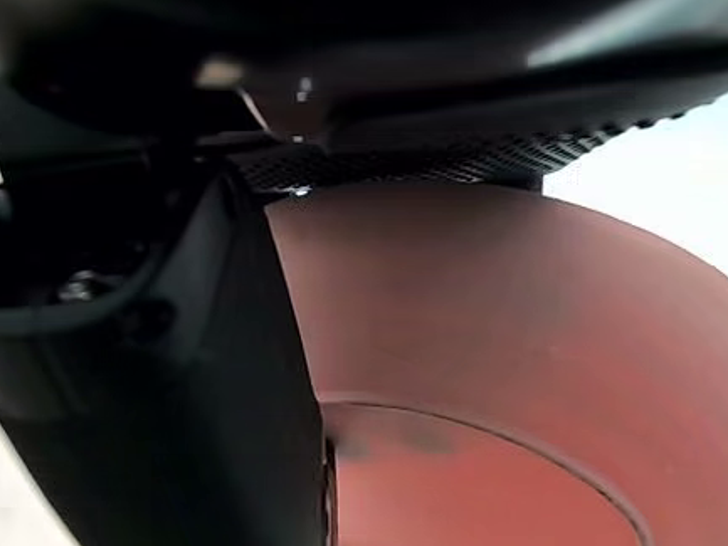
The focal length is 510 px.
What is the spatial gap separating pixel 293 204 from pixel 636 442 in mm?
81

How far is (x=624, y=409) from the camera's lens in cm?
9.3

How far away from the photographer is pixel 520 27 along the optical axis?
48mm

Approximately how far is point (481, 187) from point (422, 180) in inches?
0.44

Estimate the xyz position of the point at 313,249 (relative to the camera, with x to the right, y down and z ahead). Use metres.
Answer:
(-0.010, -0.004, 0.100)

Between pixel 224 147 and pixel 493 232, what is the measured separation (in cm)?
5.2

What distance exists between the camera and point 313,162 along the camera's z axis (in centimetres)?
8.0

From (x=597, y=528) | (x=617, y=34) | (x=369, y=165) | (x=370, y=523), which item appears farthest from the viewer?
(x=370, y=523)

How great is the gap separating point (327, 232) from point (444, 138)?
41 millimetres

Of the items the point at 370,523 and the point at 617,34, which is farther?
the point at 370,523

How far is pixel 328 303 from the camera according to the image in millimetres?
98

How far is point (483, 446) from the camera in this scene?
4.63 inches

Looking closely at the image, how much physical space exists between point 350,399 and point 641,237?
64 mm

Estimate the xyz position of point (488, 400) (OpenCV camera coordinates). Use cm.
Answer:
(2.4, 2.4, 9.3)

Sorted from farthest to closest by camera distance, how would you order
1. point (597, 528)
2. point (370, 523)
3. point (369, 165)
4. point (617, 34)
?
point (370, 523) > point (597, 528) > point (369, 165) > point (617, 34)

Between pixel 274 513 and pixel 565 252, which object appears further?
pixel 565 252

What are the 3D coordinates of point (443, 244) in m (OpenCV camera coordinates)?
(0.015, -0.005, 0.096)

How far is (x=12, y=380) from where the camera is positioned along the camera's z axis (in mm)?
43

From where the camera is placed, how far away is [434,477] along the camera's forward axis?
13.0cm

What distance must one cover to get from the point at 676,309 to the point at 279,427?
7.8cm

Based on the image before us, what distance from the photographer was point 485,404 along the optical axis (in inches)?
3.68

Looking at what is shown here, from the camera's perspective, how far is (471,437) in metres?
0.117

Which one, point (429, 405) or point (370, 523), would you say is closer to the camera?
point (429, 405)
